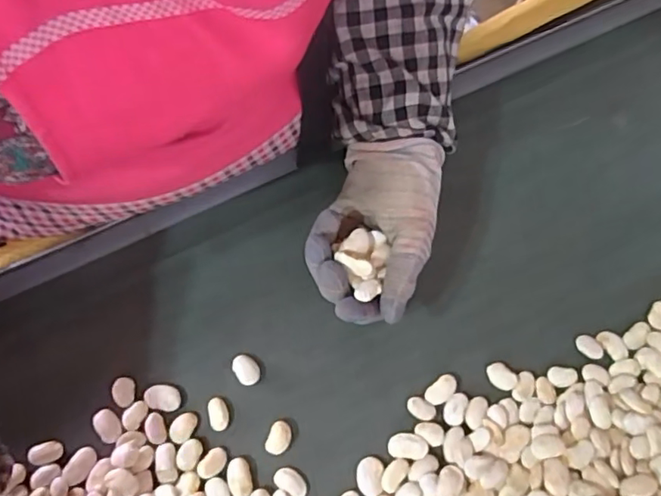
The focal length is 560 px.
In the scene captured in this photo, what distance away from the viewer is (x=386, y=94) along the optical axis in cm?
40.2

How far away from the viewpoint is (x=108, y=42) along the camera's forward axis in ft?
0.759

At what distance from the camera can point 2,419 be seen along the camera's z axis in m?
0.427

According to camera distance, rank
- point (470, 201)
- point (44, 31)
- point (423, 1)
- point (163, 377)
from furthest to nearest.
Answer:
point (470, 201) > point (163, 377) > point (423, 1) > point (44, 31)

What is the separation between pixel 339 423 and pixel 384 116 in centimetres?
23.0

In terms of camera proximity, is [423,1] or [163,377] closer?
[423,1]

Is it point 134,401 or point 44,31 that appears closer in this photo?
point 44,31

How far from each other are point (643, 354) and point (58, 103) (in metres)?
0.425

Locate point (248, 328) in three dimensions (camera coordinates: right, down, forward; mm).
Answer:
(-64, 65, 444)

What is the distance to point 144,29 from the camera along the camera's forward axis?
23.5 centimetres

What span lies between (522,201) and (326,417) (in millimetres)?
249

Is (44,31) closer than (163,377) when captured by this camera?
Yes

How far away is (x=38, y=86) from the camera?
0.749 feet

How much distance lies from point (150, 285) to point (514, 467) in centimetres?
31.6

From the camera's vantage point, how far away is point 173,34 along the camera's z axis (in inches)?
9.52

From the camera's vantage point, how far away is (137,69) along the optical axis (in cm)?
24.6

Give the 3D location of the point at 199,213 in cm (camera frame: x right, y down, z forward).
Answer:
(-10.9, -2.7, 47.7)

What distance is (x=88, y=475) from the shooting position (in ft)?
1.358

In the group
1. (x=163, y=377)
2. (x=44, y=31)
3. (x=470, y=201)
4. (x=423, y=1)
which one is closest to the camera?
(x=44, y=31)

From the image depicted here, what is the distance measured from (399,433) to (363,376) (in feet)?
0.166

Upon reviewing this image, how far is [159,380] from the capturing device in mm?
435

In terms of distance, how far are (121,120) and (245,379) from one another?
23.2cm

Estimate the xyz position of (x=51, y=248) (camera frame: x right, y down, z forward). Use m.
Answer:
(-0.214, 0.002, 0.443)
